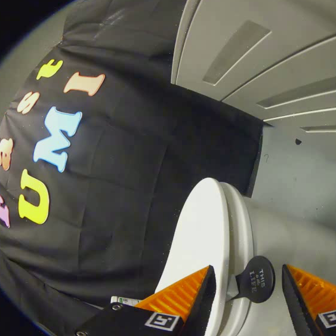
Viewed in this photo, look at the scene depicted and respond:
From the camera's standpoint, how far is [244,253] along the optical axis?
0.168 metres

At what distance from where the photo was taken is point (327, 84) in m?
0.171

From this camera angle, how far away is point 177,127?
1.142 m

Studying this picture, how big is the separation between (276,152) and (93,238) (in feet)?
3.833

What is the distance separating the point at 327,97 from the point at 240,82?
0.515 ft

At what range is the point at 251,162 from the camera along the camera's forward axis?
3.846ft

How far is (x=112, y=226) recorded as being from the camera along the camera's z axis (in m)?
1.028

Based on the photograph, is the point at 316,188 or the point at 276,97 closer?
the point at 276,97

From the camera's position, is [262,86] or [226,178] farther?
[226,178]

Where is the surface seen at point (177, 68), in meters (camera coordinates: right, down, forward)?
(-0.002, -0.220, 0.341)

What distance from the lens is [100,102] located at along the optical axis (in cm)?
110.6

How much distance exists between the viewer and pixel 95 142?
1.077 meters

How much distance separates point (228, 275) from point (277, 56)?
28.9 centimetres

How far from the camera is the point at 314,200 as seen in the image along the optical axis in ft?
1.865

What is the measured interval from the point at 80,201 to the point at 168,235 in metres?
0.552

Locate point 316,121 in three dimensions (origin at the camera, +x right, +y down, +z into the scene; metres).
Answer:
(0.276, -0.117, 0.293)

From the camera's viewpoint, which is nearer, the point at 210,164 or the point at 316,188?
the point at 316,188
